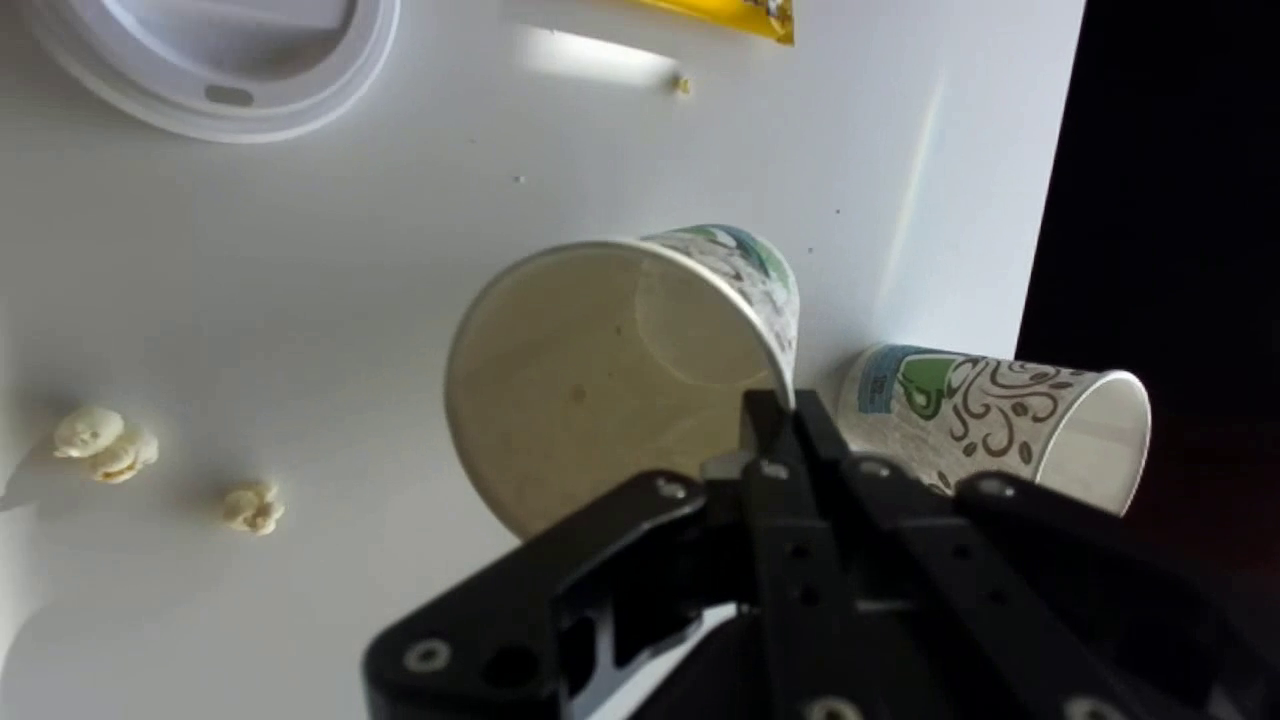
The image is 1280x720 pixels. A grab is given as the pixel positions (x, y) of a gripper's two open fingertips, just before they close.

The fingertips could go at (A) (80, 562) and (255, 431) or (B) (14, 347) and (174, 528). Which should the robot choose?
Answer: B

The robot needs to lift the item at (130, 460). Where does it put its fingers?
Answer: [[50, 377], [152, 502]]

